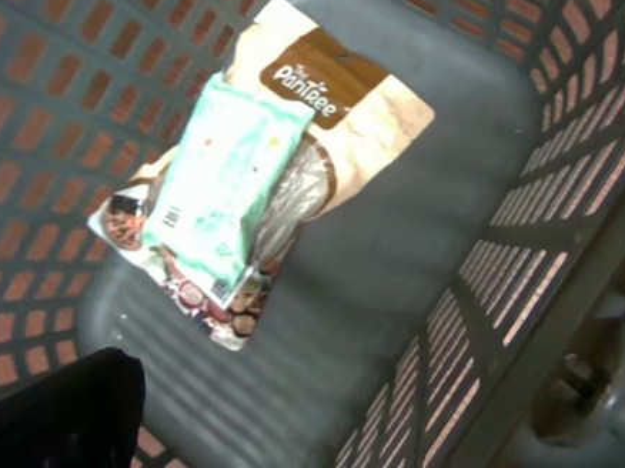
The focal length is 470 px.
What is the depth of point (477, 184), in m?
0.308
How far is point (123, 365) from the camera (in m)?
0.093
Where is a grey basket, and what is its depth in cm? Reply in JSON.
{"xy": [545, 39], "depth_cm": 26.2}
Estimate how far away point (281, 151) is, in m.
0.288
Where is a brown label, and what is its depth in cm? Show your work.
Pixel: (323, 76)
Endpoints: (286, 48), (357, 101)
Size in the image = √((357 − 286)² + (101 − 48)²) = 89 px
Physical size ≈ 6.4 cm
Depth = focal length × physical size ÷ size in the image = 470 × 6.4 ÷ 89 = 33.8 cm
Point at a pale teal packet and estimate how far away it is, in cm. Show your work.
Pixel: (244, 130)
Endpoints: (184, 274), (259, 97)
Size in the image = √((259 − 184)² + (274 − 97)²) = 192 px
Physical size ≈ 13.0 cm
Depth = focal length × physical size ÷ size in the image = 470 × 13.0 ÷ 192 = 31.8 cm
